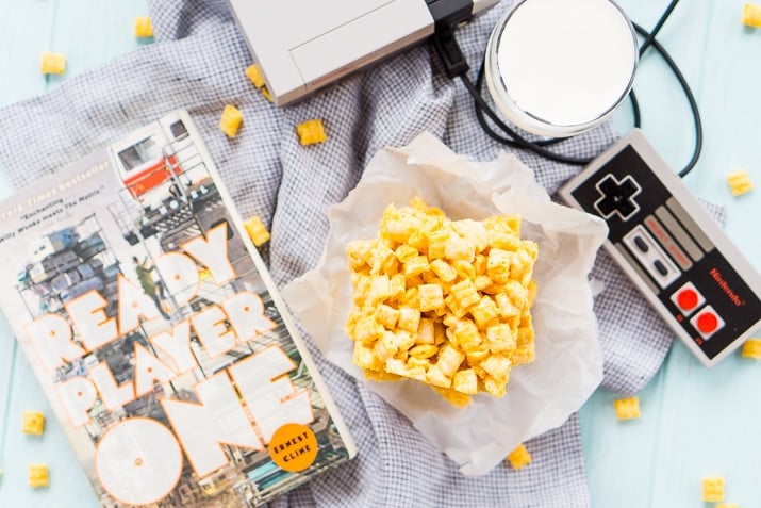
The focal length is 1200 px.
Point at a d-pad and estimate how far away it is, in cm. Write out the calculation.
Pixel: (617, 196)
Opposite edges: (595, 186), (639, 206)
Size in pixels = √((639 - 595)² + (206 - 186)²) = 48 px
Real size ≈ 2.5 cm
Distance from the camera = focal length · real size / size in pixels = 1200 · 2.5 / 48 = 62.5 cm
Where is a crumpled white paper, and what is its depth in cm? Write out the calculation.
Pixel: (551, 302)
Opposite edges: (376, 156), (555, 427)
Size in pixels = √((555 - 376)² + (427 - 156)²) = 325 px
Real size ≈ 16.8 cm
Distance from the camera = focal length · real size / size in pixels = 1200 · 16.8 / 325 = 62.0 cm
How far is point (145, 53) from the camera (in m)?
0.63
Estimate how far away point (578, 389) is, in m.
0.61
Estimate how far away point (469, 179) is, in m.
0.61
